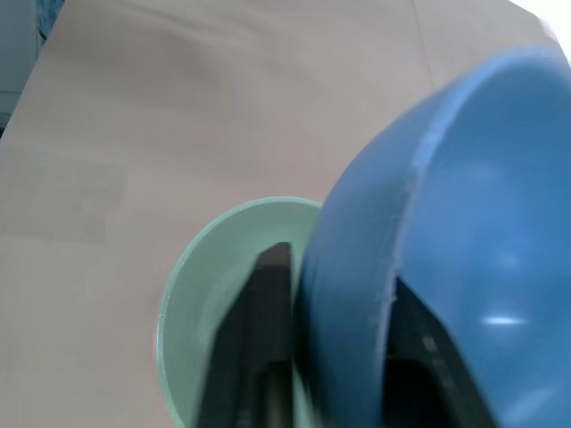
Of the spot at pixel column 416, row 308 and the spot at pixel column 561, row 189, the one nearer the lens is the spot at pixel column 416, row 308.
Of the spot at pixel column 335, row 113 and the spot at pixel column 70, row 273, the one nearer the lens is the spot at pixel column 70, row 273.
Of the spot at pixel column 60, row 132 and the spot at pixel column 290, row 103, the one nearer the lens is the spot at pixel column 60, row 132.
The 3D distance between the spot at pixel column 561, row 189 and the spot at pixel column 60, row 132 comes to 10.9 in.
